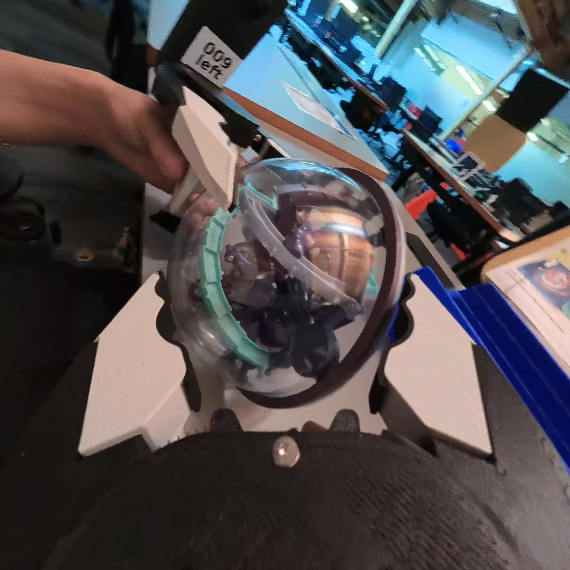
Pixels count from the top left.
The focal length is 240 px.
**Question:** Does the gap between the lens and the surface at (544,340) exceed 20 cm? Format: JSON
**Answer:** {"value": true}

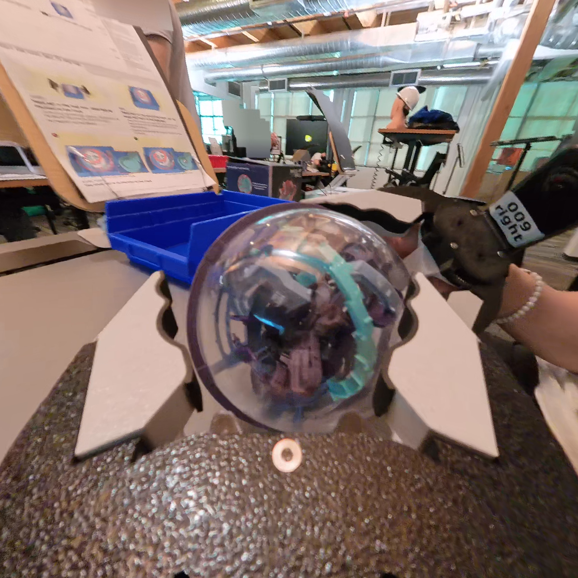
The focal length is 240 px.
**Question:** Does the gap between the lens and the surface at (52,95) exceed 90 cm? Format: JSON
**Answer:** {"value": false}

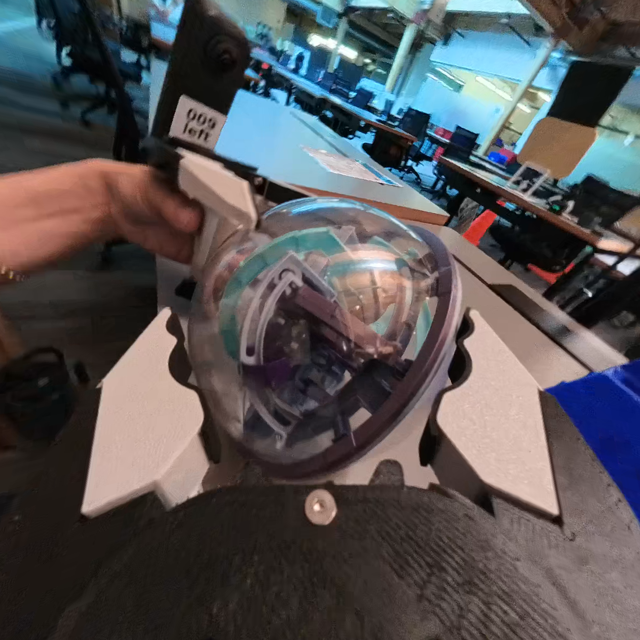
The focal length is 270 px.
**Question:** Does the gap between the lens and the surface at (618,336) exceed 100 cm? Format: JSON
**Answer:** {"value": true}

